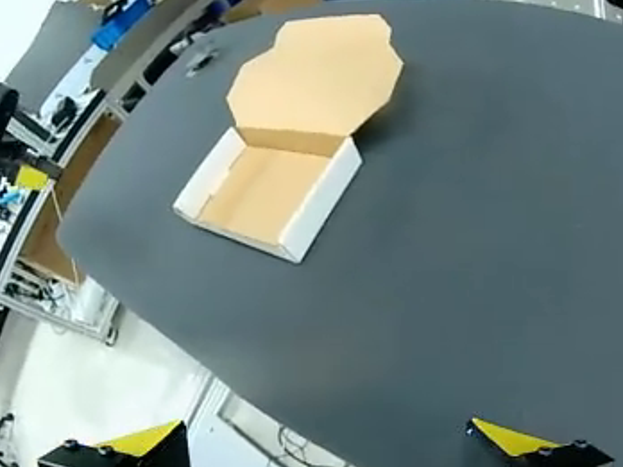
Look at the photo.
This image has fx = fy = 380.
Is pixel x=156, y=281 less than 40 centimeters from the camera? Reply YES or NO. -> NO.
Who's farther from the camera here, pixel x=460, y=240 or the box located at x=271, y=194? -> The box located at x=271, y=194.
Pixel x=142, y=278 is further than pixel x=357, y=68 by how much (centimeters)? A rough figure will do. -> ~9 centimeters.
